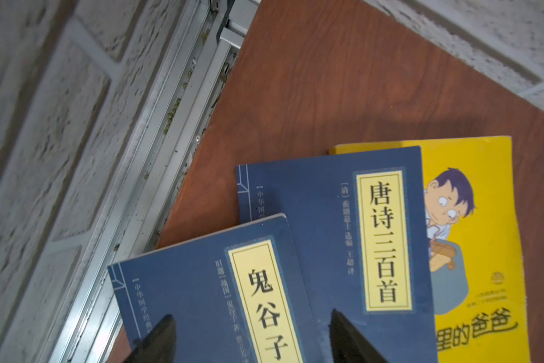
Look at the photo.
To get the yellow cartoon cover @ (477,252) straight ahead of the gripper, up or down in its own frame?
Down

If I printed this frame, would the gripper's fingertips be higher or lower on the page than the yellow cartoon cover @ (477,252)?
Lower

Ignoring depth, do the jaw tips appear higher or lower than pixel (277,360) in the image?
Higher

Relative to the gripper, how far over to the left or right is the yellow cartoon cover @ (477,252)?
Right: 17.1cm

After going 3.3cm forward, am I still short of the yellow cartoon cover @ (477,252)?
Yes

